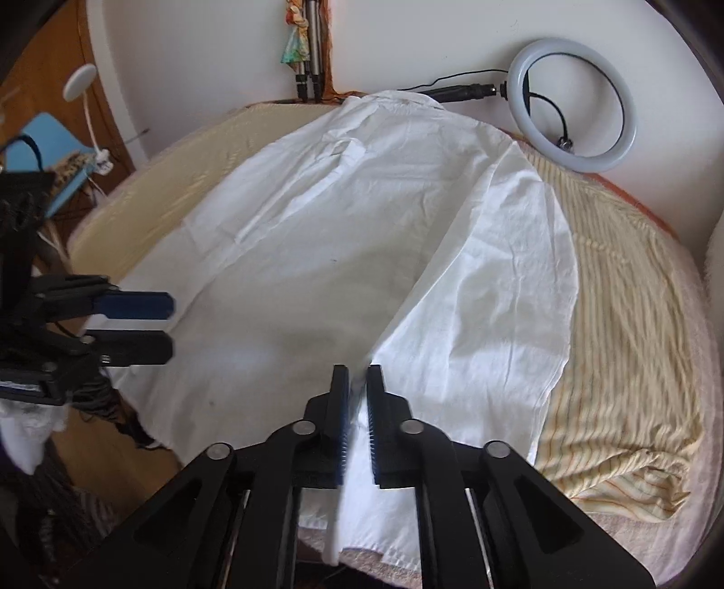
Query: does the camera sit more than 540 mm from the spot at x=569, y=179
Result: no
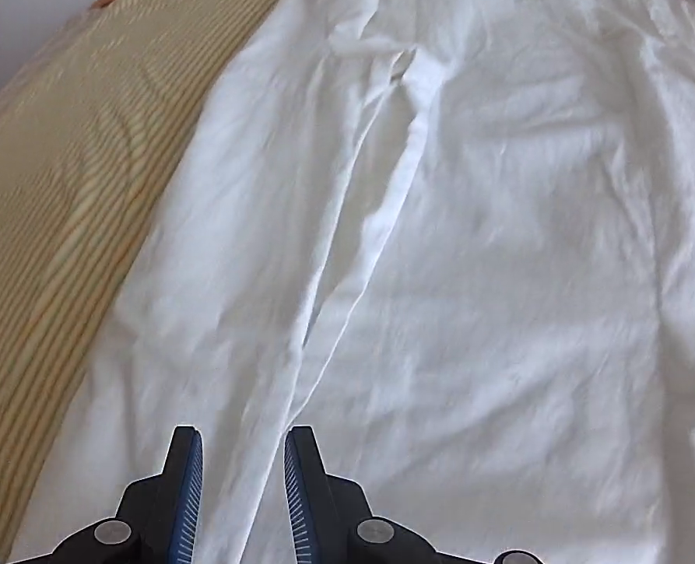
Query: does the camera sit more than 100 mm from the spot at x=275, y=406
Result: yes
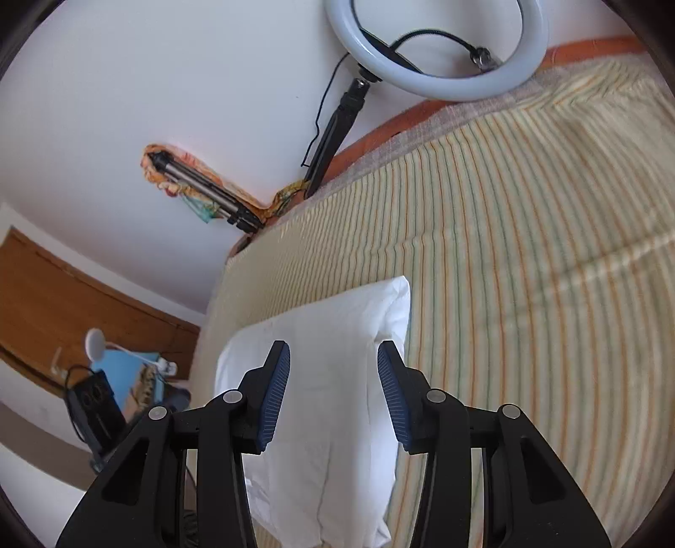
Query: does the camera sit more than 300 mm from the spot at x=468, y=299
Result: no
